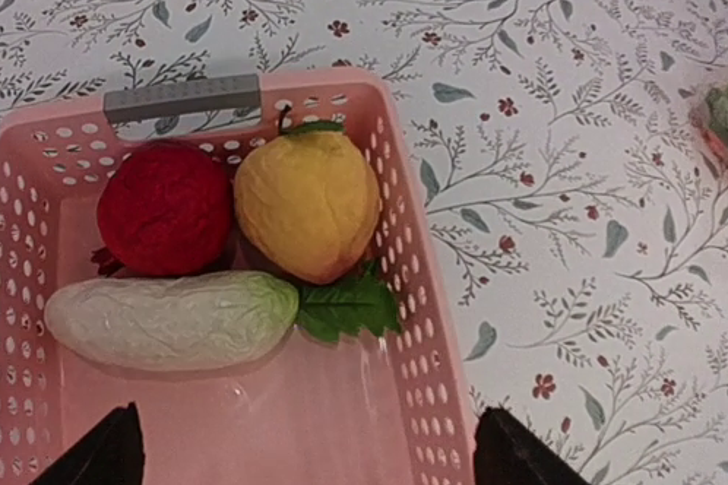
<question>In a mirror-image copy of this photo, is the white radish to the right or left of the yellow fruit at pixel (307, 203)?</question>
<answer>right</answer>
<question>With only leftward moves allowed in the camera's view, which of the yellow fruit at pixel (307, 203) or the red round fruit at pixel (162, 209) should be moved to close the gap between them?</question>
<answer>the yellow fruit</answer>
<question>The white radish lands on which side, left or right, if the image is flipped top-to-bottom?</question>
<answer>left</answer>
